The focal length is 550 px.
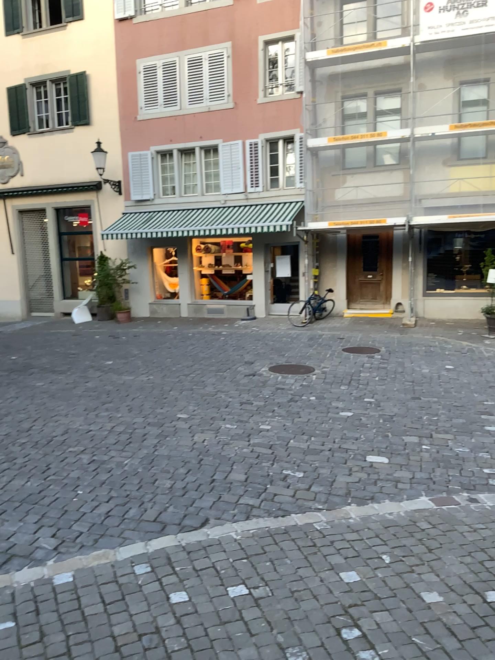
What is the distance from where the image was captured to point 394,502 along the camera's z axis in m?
4.23

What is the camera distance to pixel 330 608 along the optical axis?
2932 mm

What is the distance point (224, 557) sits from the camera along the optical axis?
137 inches

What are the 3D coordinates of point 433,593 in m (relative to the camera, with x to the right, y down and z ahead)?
(1.04, 1.50, 3.06)

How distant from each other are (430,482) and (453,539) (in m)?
0.93

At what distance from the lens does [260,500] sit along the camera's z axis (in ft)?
14.1

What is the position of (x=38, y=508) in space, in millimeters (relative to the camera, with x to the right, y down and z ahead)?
(-1569, 1399, 4160)

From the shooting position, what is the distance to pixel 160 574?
130 inches

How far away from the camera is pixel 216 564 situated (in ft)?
11.1

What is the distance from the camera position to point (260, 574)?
3.27 metres

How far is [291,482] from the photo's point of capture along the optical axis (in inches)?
182

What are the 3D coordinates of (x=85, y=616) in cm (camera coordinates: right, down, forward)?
(-86, 156, 293)

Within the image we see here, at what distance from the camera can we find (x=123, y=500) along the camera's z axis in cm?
429

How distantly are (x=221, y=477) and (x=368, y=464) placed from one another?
1341mm
